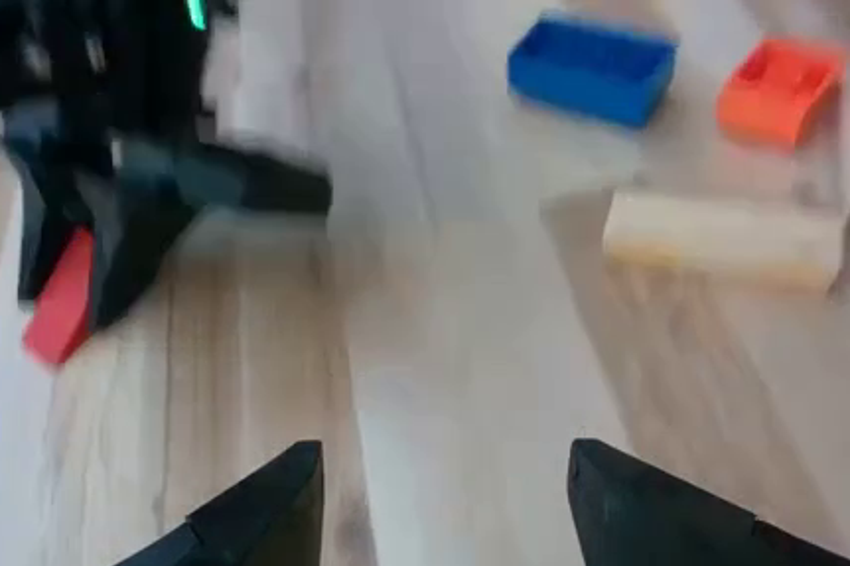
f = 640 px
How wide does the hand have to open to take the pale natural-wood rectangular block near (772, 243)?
2.6 centimeters.
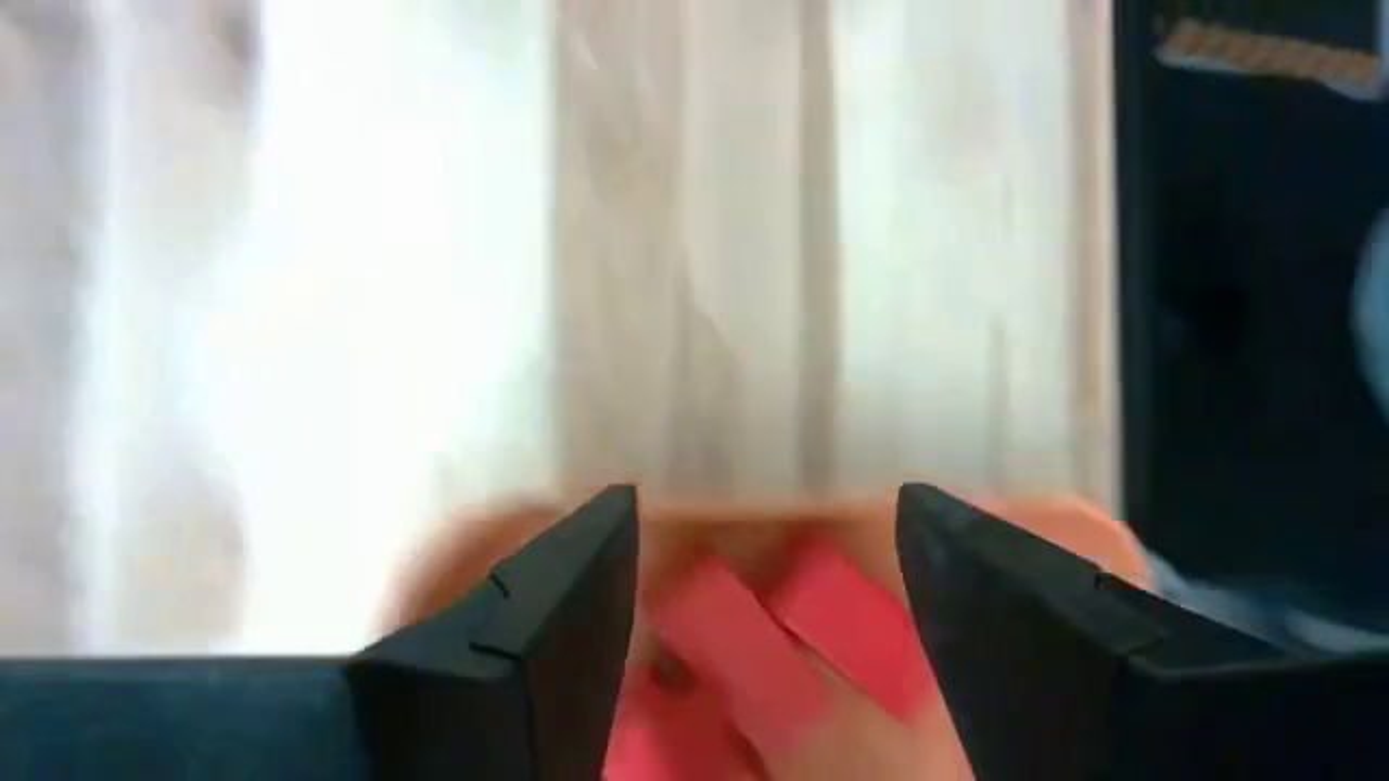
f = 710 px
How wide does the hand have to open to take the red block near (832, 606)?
3.1 centimeters.
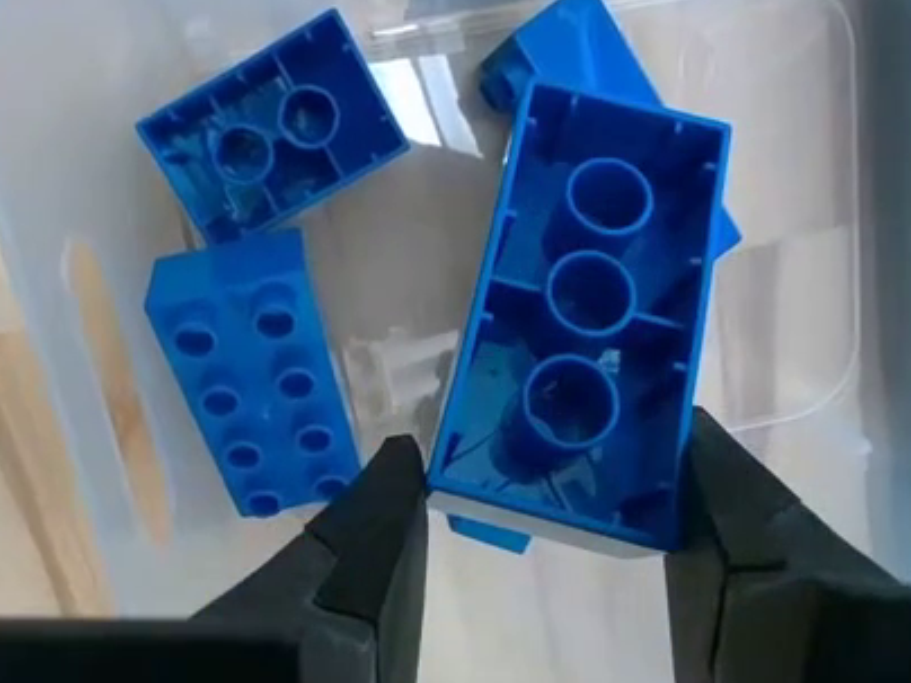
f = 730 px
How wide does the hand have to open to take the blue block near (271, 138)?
3.1 centimeters.
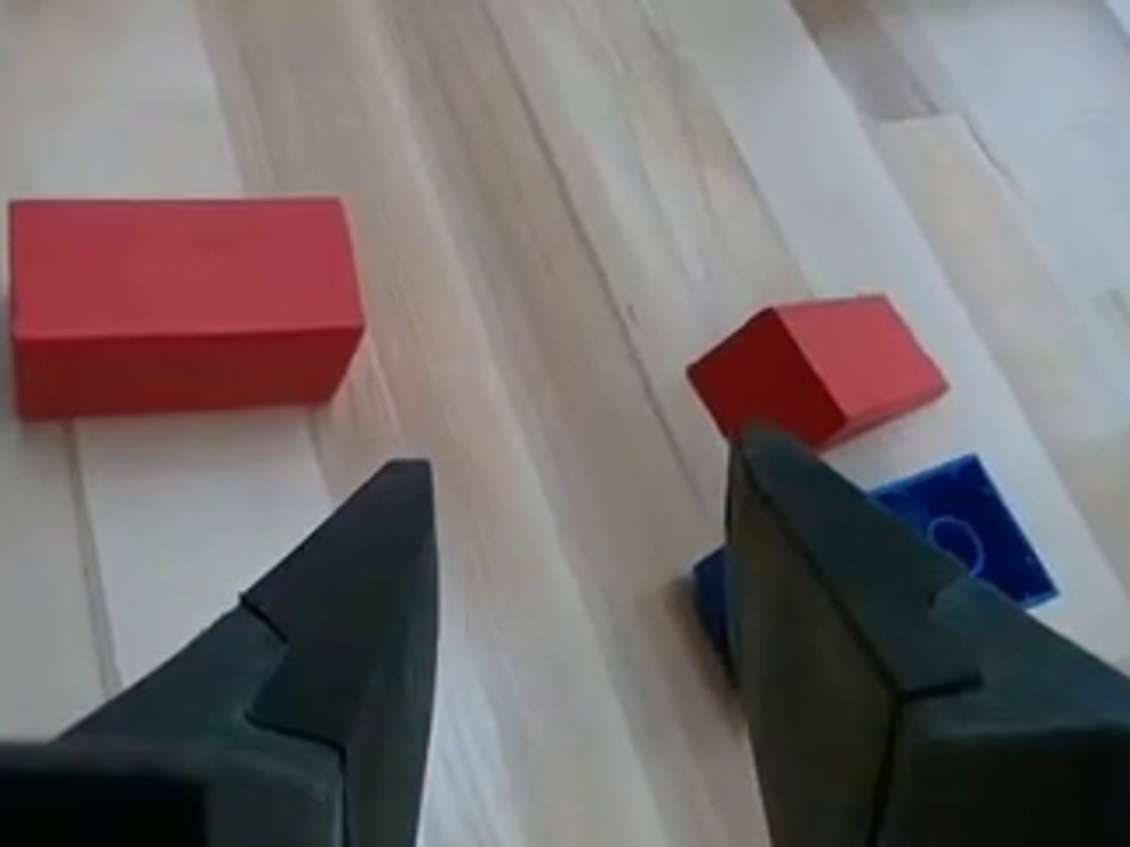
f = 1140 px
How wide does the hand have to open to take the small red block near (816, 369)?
2.9 centimeters.
